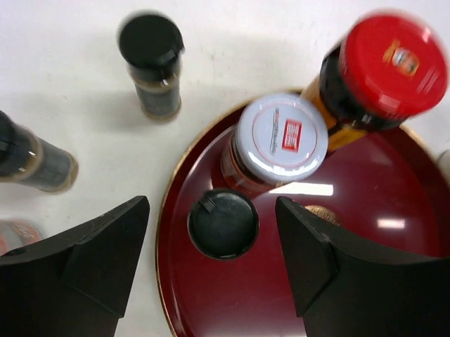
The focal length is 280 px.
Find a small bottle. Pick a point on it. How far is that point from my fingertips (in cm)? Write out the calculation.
Where the fingertips would meet: pixel (211, 203), depth ≈ 14.9 cm
Small bottle: pixel (31, 163), depth ≈ 17.6 cm
Forward = object depth - fingertip depth = 17.6 - 14.9 = 2.7 cm
Right of the fingertips ≈ -11.7 cm
Down from the fingertips ≈ -2.3 cm
Straight-line distance = sqrt(forward^2 + right^2 + down^2) = sqrt(2.7^2 + (-11.7)^2 + (-2.3)^2) = 12.2 cm
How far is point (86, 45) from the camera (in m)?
0.273
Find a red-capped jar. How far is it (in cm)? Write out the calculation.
Pixel: (382, 77)
Edges: (350, 30), (398, 124)
Span in pixels = sqrt((398 - 350)^2 + (124 - 30)^2) = 106 px
Real span ≈ 6.2 cm
Distance from the camera = focal length * real span / span in pixels = 280 * 6.2 / 106 = 16.4 cm
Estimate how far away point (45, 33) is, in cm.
27.0
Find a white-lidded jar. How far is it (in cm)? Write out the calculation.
Pixel: (277, 147)
Edges: (257, 99), (285, 183)
Span in pixels = sqrt((285 - 257)^2 + (183 - 99)^2) = 89 px
Real span ≈ 5.8 cm
Distance from the camera = focal length * real span / span in pixels = 280 * 5.8 / 89 = 18.2 cm
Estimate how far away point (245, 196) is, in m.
0.159
